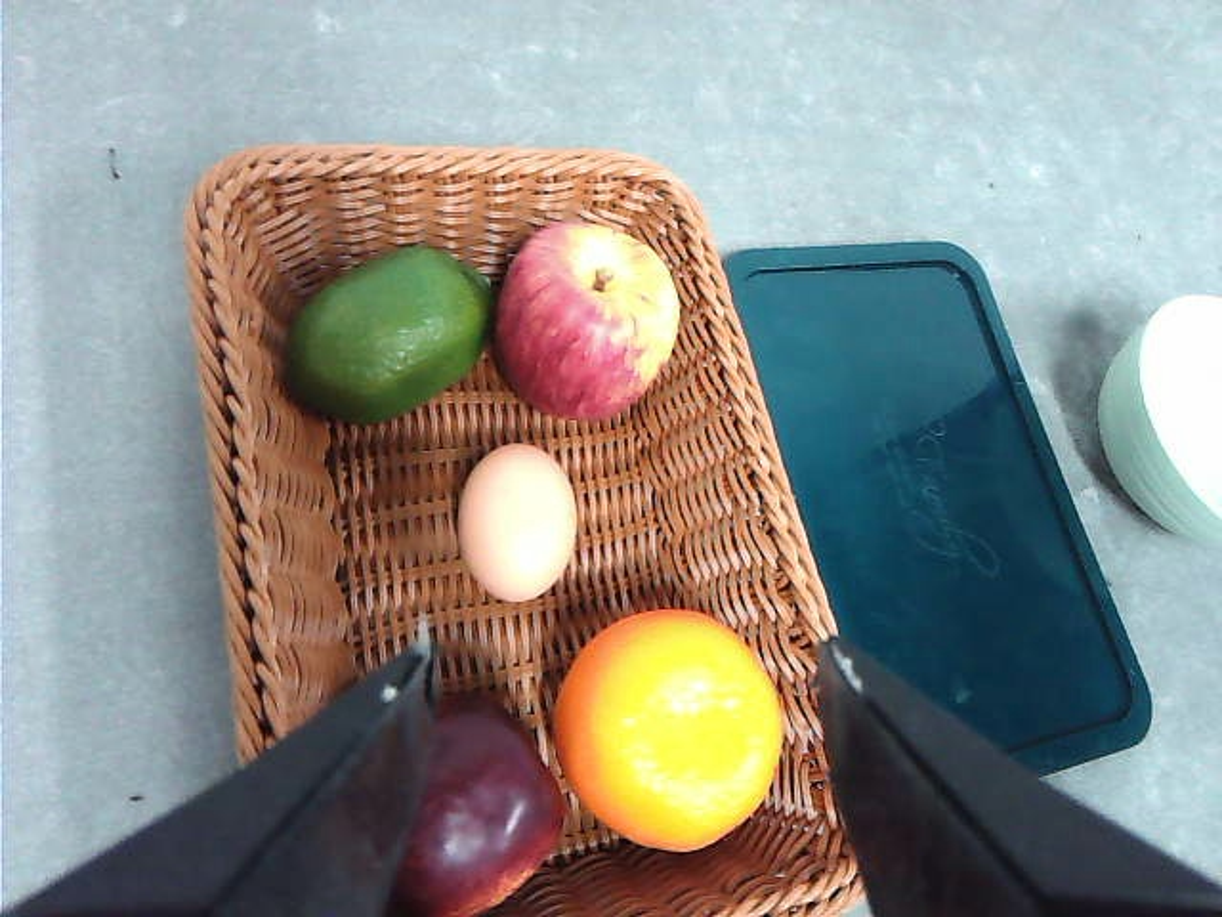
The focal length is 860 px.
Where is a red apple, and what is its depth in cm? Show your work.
Location: (587, 306)
Edge pixels: (555, 413), (616, 231)
Size in pixels = sqrt((616 - 555)**2 + (413 - 231)**2) = 192 px
True size ~ 7.4 cm
Distance from the camera = focal length * true size / size in pixels = 860 * 7.4 / 192 = 33.1 cm
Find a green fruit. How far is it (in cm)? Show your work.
Location: (392, 333)
Edge pixels: (290, 390), (486, 281)
Size in pixels = sqrt((486 - 290)**2 + (390 - 281)**2) = 224 px
True size ~ 8.2 cm
Distance from the camera = focal length * true size / size in pixels = 860 * 8.2 / 224 = 31.5 cm
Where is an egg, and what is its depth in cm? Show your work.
Location: (516, 505)
Edge pixels: (517, 444), (517, 600)
Size in pixels = 600 - 444 = 156 px
True size ~ 5.9 cm
Distance from the camera = focal length * true size / size in pixels = 860 * 5.9 / 156 = 32.5 cm
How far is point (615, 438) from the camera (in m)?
0.378
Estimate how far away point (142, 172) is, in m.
0.367
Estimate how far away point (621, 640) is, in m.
0.295
